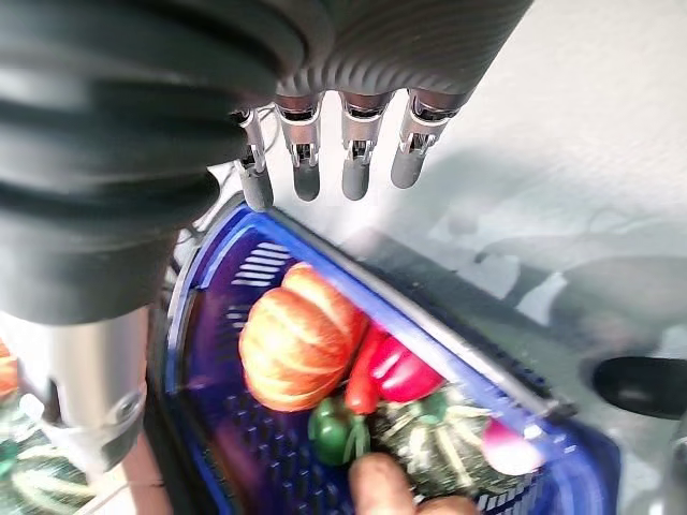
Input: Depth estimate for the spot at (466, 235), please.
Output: About 653 mm.
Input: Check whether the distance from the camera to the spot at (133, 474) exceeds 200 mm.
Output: yes
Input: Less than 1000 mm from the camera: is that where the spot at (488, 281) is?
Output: yes
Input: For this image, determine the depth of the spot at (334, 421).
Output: The depth is 447 mm.
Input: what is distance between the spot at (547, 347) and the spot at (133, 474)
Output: Roughly 613 mm.
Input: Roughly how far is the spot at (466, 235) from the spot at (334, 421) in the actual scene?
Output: I'd say 425 mm.
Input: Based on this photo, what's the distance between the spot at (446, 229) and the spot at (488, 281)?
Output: That's roughly 133 mm.
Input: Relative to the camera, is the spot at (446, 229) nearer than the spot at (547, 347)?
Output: no
